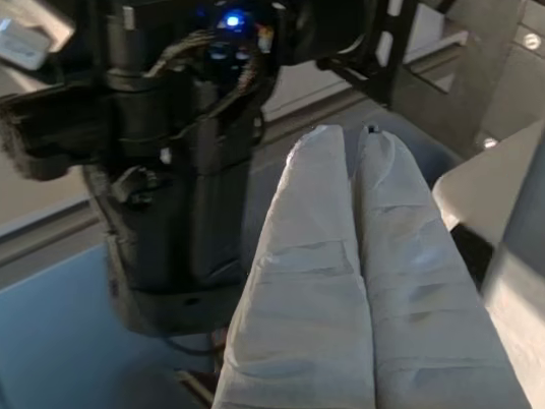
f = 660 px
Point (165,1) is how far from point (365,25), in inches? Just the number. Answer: 6.9
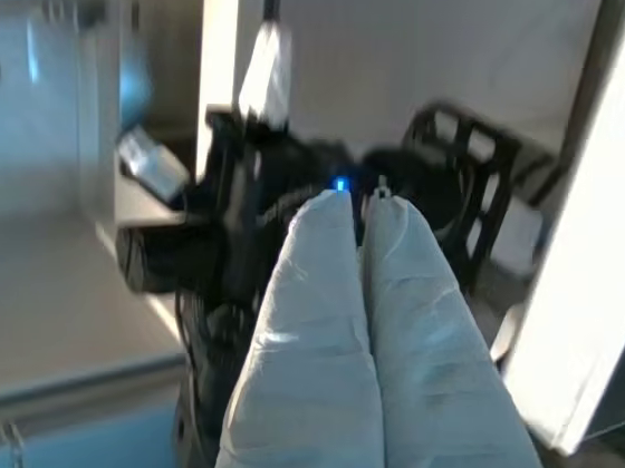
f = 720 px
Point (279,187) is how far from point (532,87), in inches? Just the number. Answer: 31.4
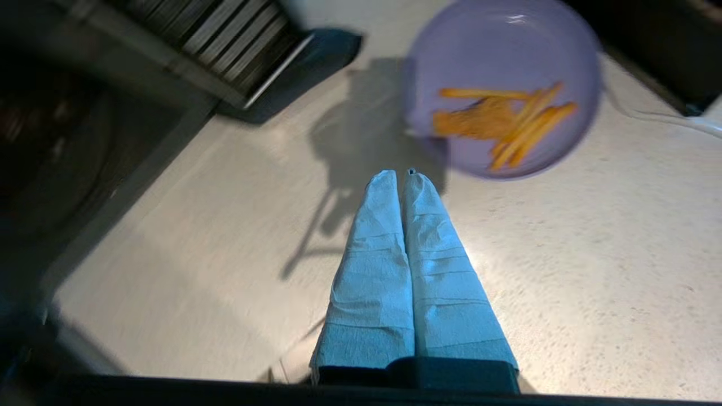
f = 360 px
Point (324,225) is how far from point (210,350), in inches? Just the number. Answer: 8.0
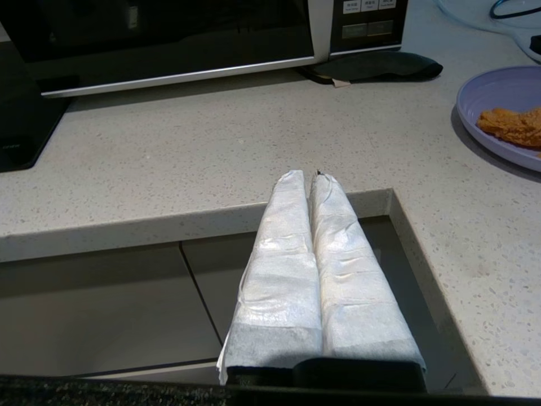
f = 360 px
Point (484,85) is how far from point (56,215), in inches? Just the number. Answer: 19.4
